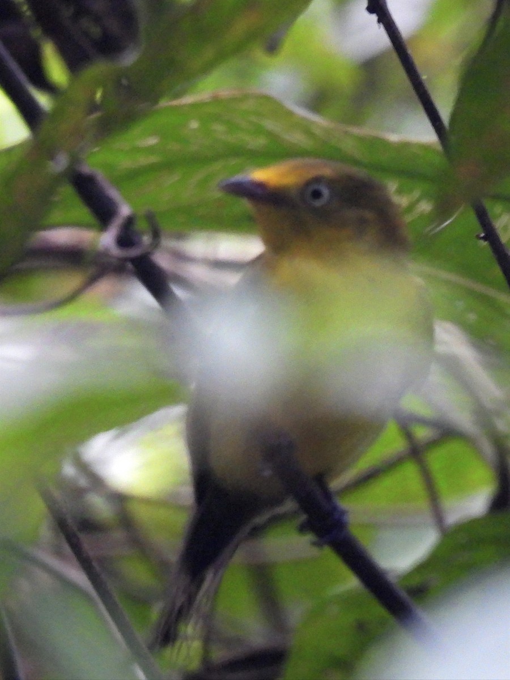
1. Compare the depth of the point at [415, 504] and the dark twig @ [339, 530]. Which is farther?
point at [415, 504]
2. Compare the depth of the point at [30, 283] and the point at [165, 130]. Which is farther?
point at [30, 283]
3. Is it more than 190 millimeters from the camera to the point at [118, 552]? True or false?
true
